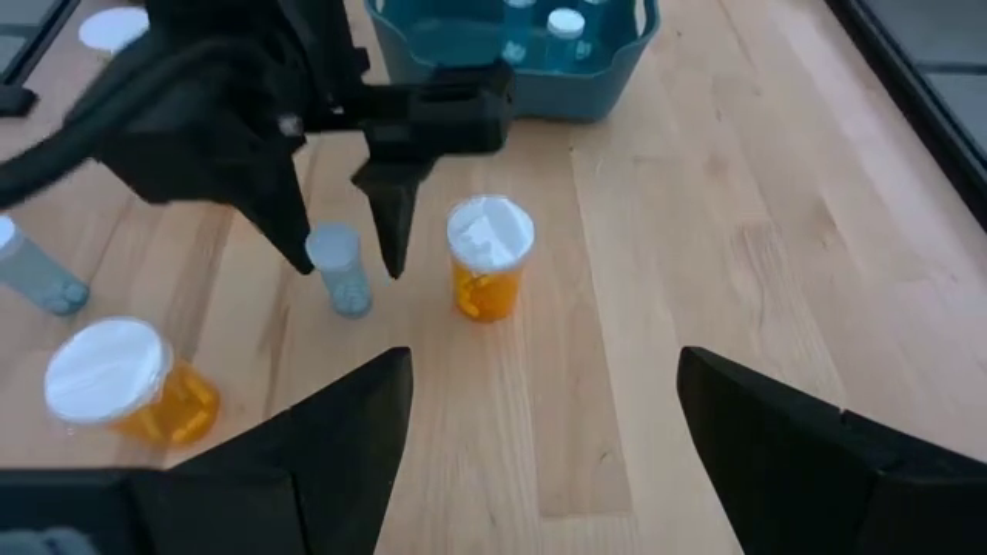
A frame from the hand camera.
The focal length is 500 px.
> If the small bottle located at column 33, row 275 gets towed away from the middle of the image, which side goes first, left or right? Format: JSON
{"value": "left"}
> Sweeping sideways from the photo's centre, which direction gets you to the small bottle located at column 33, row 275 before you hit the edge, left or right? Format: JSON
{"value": "left"}
